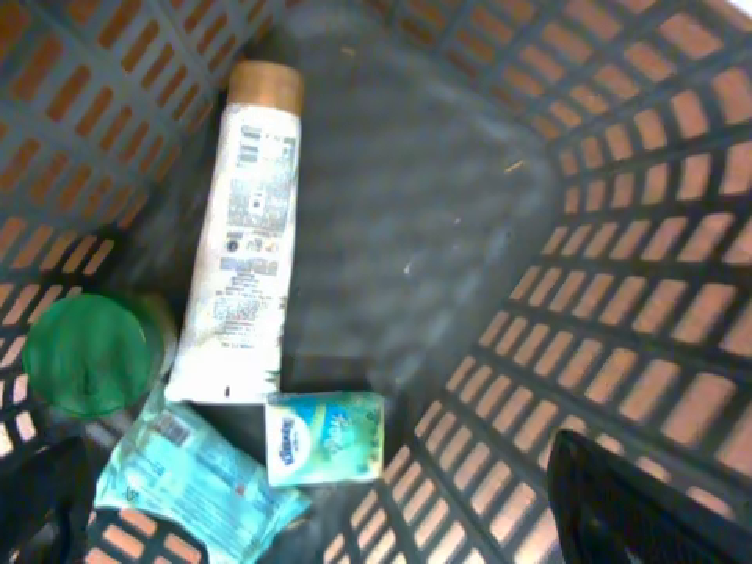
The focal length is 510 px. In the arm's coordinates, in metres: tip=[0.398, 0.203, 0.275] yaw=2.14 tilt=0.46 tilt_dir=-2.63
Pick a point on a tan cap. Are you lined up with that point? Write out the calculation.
Tan cap: at (267, 86)
Spot straight below the gripper: (311, 333)
Offset right in the image ≈ -0.028 m
Offset up in the image ≈ 0.152 m
Image right, in the arm's axes = (cos(yaw), sin(yaw)) = (cos(2.14), sin(2.14)) = (-0.539, 0.842)
Image up, in the arm's axes = (-sin(yaw), cos(yaw)) = (-0.842, -0.539)
Move = offset right × image right + offset up × image up = -0.028 × (-0.539, 0.842) + 0.152 × (-0.842, -0.539) = (-0.113, -0.106) m
Goal = tip + move = (0.398, 0.203) + (-0.113, -0.106) = (0.285, 0.097) m
Length of the move = √((-0.113)² + (-0.106)²) = 0.155 m
Lined up (within 0.02 m)? 0.155 ≥ 0.02, so no
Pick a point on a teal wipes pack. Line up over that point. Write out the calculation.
Teal wipes pack: at (190, 486)
Spot straight below the gripper: (311, 333)
Offset right in the image ≈ -0.073 m
Offset up in the image ≈ -0.090 m
Image right, in the arm's axes = (cos(yaw), sin(yaw)) = (cos(2.14), sin(2.14)) = (-0.539, 0.842)
Image up, in the arm's axes = (-sin(yaw), cos(yaw)) = (-0.842, -0.539)
Move = offset right × image right + offset up × image up = -0.073 × (-0.539, 0.842) + (-0.090) × (-0.842, -0.539) = (0.115, -0.013) m
Goal = tip + move = (0.398, 0.203) + (0.115, -0.013) = (0.513, 0.190) m
Length of the move = √(0.115² + (-0.013)²) = 0.116 m
Lined up before moving (within 0.02 m)? 0.116 ≥ 0.02, so no
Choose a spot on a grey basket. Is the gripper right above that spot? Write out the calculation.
Grey basket: at (636, 204)
Spot straight below the gripper: (311, 333)
Offset right in the image ≈ 0.170 m
Offset up in the image ≈ 0.078 m
Image right, in the arm's axes = (cos(yaw), sin(yaw)) = (cos(2.14), sin(2.14)) = (-0.539, 0.842)
Image up, in the arm's axes = (-sin(yaw), cos(yaw)) = (-0.842, -0.539)
Move = offset right × image right + offset up × image up = 0.170 × (-0.539, 0.842) + 0.078 × (-0.842, -0.539) = (-0.157, 0.101) m
Goal = tip + move = (0.398, 0.203) + (-0.157, 0.101) = (0.241, 0.304) m
Length of the move = √((-0.157)² + 0.101²) = 0.187 m
Lined up (within 0.02 m)? 0.187 ≥ 0.02, so no
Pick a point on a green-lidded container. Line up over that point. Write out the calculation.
Green-lidded container: at (91, 353)
Spot straight below the gripper: (311, 333)
Offset right in the image ≈ -0.115 m
Offset up in the image ≈ -0.003 m
Image right, in the arm's axes = (cos(yaw), sin(yaw)) = (cos(2.14), sin(2.14)) = (-0.539, 0.842)
Image up, in the arm's axes = (-sin(yaw), cos(yaw)) = (-0.842, -0.539)
Move = offset right × image right + offset up × image up = -0.115 × (-0.539, 0.842) + (-0.003) × (-0.842, -0.539) = (0.065, -0.095) m
Goal = tip + move = (0.398, 0.203) + (0.065, -0.095) = (0.463, 0.108) m
Length of the move = √(0.065² + (-0.095)²) = 0.115 m
Lined up before moving (within 0.02 m)? 0.115 ≥ 0.02, so no
